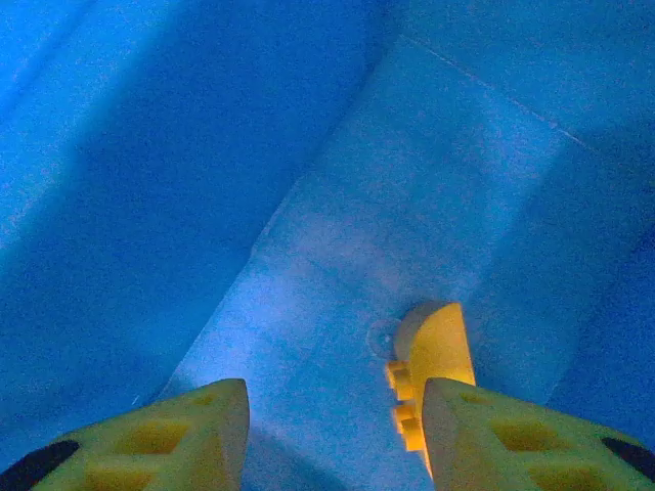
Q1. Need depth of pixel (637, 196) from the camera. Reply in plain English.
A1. The camera is 158 mm from pixel (637, 196).

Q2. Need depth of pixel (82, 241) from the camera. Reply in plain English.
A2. The camera is 64 mm from pixel (82, 241).

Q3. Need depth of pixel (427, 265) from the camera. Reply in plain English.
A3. The camera is 157 mm from pixel (427, 265).

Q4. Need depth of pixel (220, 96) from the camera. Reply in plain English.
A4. The camera is 76 mm from pixel (220, 96).

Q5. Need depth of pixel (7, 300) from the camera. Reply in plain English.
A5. The camera is 57 mm from pixel (7, 300).

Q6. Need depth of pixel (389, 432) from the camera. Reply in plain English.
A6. The camera is 151 mm from pixel (389, 432).

